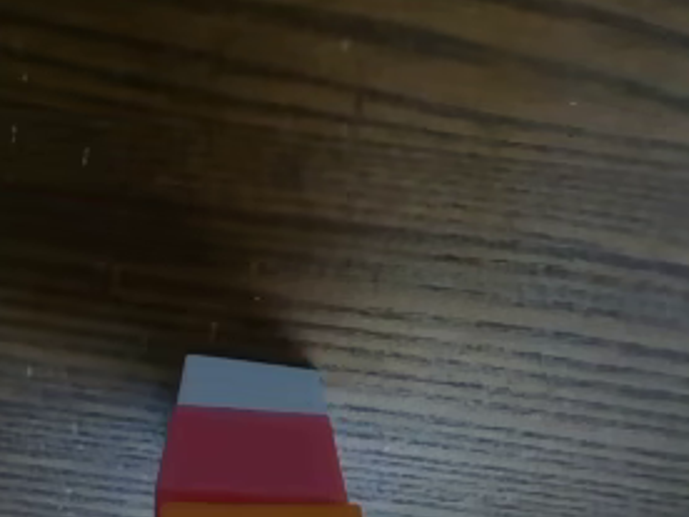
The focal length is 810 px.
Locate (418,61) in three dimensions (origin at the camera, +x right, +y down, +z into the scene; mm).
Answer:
(12, -34, 145)

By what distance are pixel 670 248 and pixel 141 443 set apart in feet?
0.354

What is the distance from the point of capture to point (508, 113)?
0.149 meters

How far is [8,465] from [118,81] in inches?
3.11

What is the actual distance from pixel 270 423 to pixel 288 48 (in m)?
0.064

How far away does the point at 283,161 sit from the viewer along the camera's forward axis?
0.146 m

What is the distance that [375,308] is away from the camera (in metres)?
0.155

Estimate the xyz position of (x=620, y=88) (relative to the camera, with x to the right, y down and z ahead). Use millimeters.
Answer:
(48, -29, 151)

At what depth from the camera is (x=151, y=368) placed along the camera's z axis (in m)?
0.153

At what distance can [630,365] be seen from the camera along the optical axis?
0.539 feet

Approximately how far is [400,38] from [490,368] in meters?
0.064

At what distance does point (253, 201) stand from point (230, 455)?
0.051m

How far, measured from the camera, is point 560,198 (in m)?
0.154

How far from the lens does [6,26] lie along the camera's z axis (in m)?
0.135

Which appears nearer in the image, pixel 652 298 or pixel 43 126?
pixel 43 126

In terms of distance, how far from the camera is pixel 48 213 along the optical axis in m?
0.143

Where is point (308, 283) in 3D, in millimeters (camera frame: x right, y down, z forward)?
(-7, 5, 152)

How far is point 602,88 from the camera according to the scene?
0.494ft

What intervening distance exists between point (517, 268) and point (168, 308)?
6.6 centimetres
